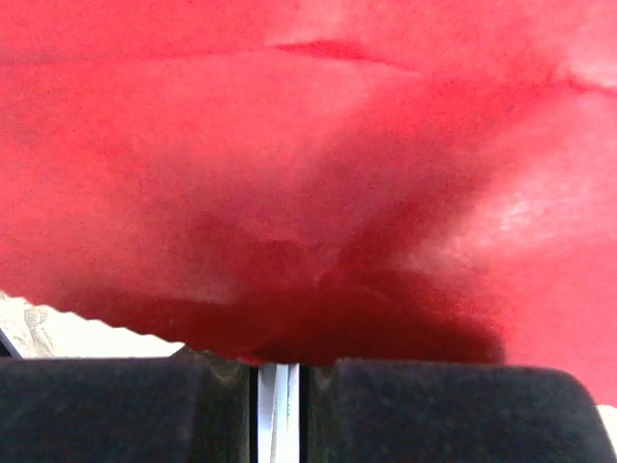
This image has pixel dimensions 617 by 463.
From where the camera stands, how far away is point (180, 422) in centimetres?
3.2

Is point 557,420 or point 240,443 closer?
point 557,420

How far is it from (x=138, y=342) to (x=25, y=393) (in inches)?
5.54

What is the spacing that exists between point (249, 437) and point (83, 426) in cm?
3.4

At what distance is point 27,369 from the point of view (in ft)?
0.107

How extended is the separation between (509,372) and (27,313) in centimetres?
18.4

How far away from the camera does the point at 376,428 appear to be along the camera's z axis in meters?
0.031

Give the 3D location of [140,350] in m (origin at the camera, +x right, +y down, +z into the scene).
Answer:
(-0.067, 0.047, 0.161)

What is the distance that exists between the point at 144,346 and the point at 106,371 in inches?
5.55

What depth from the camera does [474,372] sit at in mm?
35

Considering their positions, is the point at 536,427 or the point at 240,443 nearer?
the point at 536,427

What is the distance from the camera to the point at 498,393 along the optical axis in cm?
3.4

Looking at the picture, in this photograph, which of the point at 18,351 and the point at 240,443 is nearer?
the point at 240,443

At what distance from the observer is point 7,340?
16.5 cm

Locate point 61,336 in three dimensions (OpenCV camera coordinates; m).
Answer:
(-0.101, 0.043, 0.163)

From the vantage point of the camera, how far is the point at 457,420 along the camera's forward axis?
0.032 meters

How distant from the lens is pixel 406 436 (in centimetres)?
3.1

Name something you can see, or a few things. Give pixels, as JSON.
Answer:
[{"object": "red paper", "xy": [274, 192]}]
